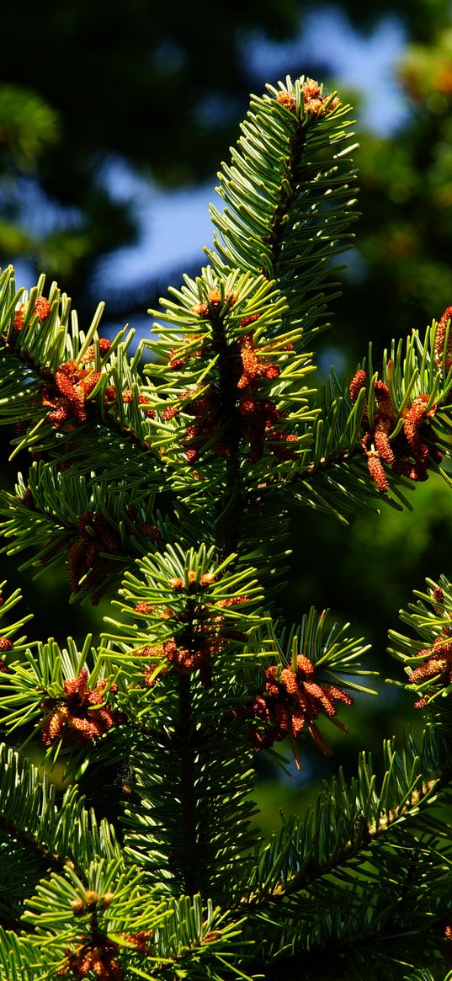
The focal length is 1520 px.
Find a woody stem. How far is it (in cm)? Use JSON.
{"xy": [231, 444], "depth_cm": 49.0}
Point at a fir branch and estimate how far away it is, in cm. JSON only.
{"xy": [289, 196], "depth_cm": 53.7}
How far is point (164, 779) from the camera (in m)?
0.516
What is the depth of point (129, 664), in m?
0.459
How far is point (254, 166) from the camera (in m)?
0.537
